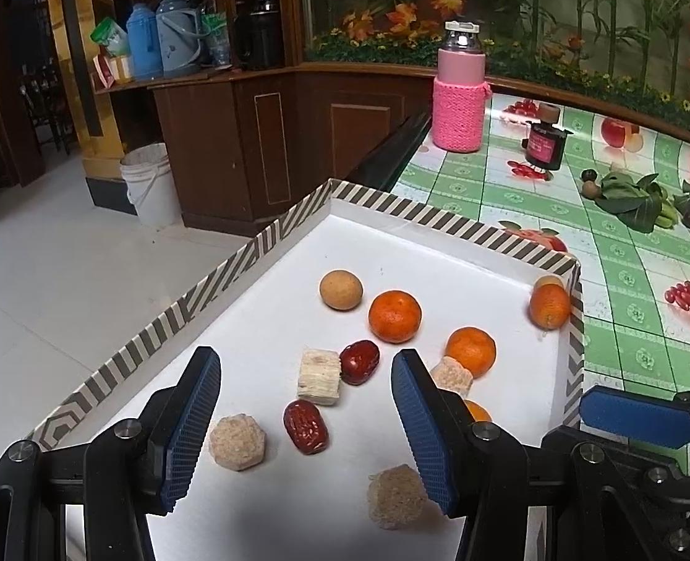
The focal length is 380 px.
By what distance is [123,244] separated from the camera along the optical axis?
1.652 metres

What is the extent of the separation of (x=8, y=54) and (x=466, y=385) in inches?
157.19

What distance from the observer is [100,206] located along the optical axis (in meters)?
1.966

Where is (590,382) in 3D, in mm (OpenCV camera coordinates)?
(170, 70, 216)

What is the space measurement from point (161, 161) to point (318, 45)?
0.910 m

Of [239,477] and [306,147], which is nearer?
[239,477]

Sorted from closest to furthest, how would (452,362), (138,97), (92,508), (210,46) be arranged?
1. (92,508)
2. (452,362)
3. (210,46)
4. (138,97)

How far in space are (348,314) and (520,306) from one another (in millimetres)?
133

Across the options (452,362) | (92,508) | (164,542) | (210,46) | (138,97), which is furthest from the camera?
(138,97)

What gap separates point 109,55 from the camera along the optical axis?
1.297 meters

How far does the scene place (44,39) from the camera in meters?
2.550

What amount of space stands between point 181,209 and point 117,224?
466 millimetres

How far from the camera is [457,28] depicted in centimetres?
40.9

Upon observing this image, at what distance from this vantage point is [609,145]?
53.0cm

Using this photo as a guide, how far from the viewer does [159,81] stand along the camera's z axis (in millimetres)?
1247

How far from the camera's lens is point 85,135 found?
167.8 cm

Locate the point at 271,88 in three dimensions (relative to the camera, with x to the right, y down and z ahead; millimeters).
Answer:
(-266, -733, 1302)

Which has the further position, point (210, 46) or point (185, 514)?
point (210, 46)

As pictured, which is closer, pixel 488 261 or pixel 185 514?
pixel 185 514

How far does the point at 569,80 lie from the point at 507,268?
1.240 metres

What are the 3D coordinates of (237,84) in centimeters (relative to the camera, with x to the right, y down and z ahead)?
(-38.5, -72.4, 123.2)

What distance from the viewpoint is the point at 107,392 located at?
0.164 meters

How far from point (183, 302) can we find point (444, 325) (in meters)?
0.166
